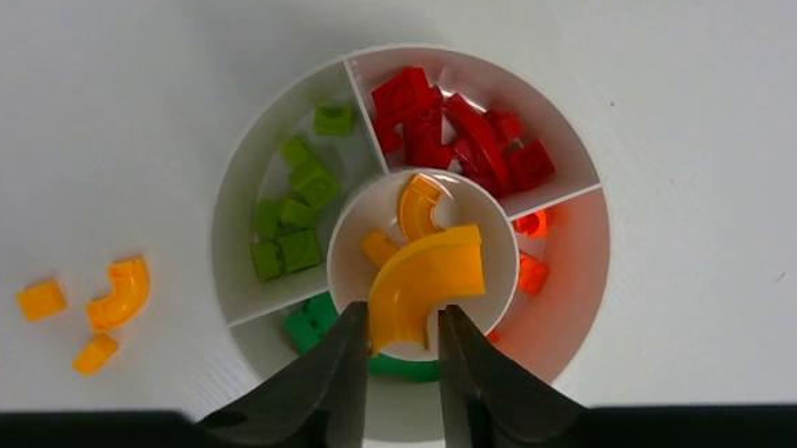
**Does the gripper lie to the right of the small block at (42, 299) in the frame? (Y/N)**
Y

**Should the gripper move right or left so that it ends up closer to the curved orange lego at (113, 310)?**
left

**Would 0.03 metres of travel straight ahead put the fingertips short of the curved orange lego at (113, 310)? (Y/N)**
Y

